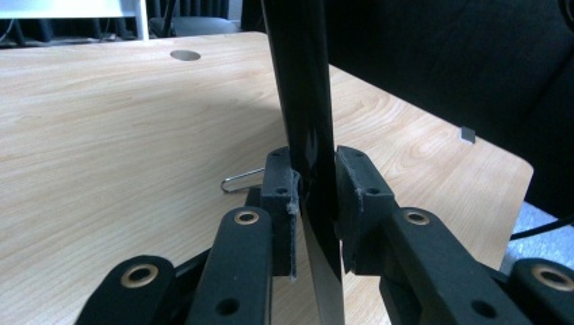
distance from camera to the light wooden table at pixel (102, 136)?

29.4 cm

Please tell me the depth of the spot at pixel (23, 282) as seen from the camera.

17.6 cm

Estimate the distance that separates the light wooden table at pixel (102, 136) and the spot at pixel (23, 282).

15.7 cm

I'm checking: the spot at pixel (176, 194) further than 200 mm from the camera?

yes

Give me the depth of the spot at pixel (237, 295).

5.0 cm

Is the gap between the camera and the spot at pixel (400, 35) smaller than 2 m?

yes

